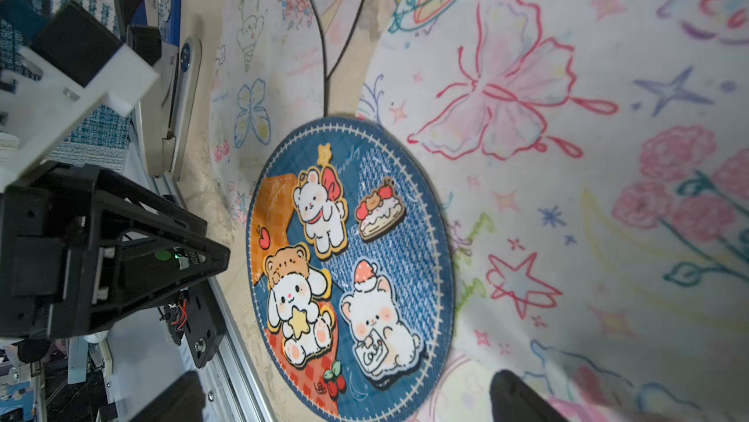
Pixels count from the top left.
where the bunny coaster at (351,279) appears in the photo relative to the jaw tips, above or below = above
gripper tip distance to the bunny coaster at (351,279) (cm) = 9
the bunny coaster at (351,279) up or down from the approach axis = down
